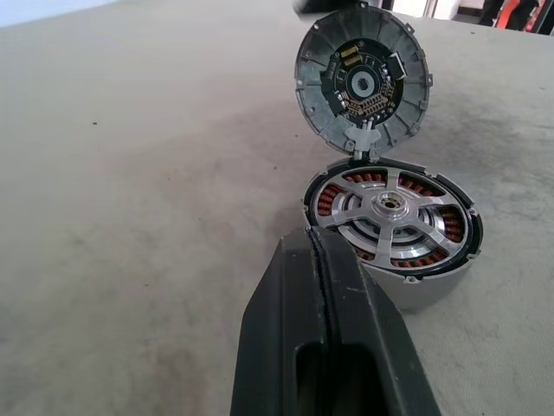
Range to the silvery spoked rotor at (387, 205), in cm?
It's 18.0 centimetres away.

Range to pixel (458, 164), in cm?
It's 26.5 centimetres away.

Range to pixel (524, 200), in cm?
It's 23.5 centimetres away.

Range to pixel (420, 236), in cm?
It's 17.1 centimetres away.

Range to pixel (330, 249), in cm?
It's 7.9 centimetres away.

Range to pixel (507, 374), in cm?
It's 14.6 centimetres away.

